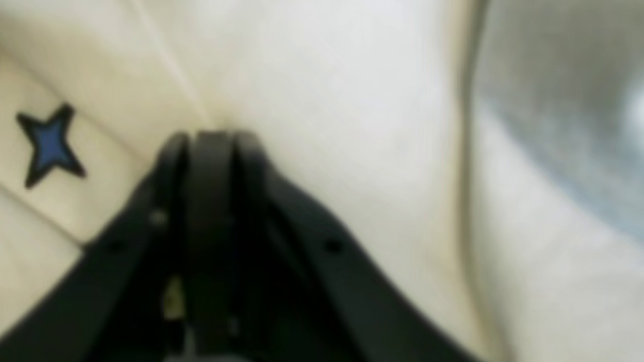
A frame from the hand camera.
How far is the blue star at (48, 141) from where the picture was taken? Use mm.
Along the camera's viewing axis, the blue star at (48, 141) is 134 millimetres out.

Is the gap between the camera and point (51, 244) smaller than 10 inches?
yes

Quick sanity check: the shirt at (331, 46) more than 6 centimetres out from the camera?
yes

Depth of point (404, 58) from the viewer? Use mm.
Looking through the camera, point (404, 58) is about 130 millimetres away.

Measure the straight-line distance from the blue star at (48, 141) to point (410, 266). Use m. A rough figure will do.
The blue star at (48, 141) and point (410, 266) sit about 0.10 metres from each other.

